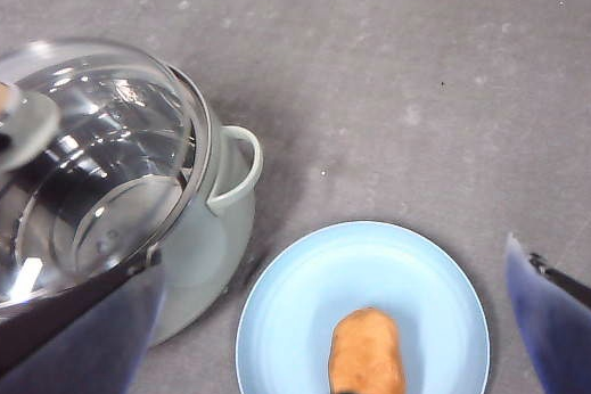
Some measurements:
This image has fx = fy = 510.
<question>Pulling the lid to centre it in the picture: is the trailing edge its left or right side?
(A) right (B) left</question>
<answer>(B)</answer>
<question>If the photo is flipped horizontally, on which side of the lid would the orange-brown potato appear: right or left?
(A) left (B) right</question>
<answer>(A)</answer>
